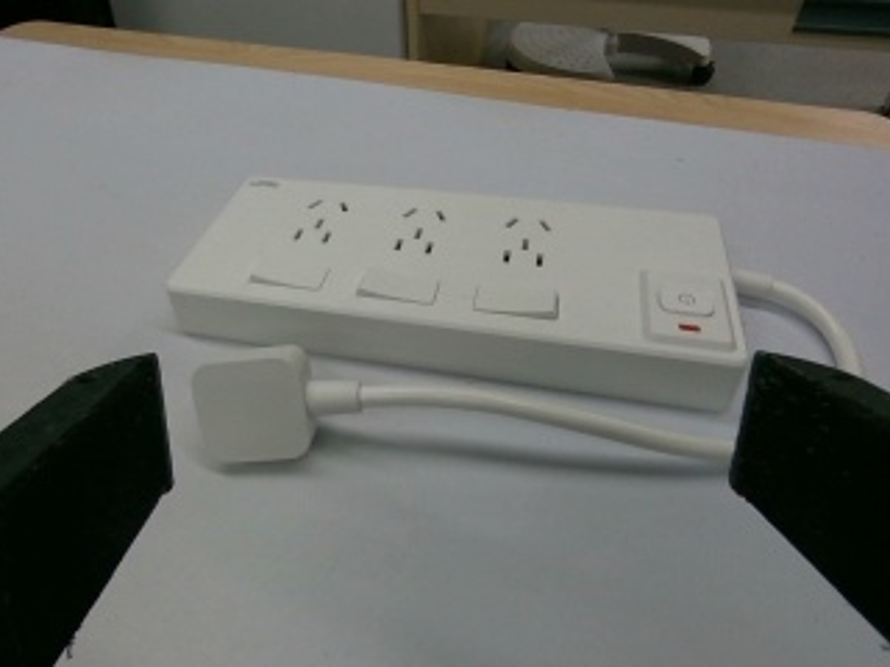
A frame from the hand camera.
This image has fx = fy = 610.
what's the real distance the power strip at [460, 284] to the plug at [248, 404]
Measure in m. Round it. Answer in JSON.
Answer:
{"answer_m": 0.09}
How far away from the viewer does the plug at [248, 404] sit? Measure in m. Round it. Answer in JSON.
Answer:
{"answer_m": 0.19}
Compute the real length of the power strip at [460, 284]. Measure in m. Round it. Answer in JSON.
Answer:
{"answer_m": 0.21}
